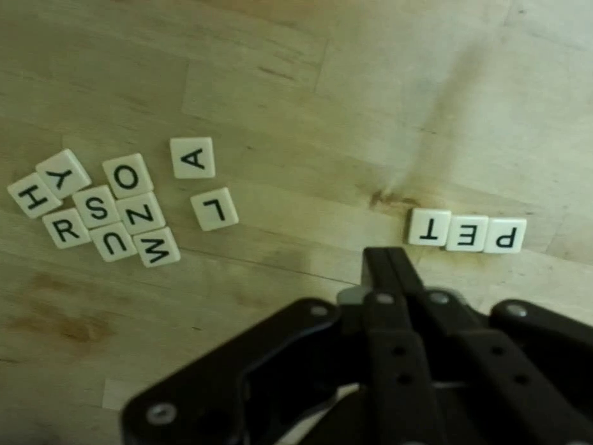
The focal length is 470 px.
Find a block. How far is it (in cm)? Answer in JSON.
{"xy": [30, 193], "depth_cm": 22.1}
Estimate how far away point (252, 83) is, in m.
0.204
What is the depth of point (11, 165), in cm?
22.0
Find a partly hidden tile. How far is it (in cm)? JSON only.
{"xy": [62, 171], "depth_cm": 21.6}
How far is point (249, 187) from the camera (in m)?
0.224
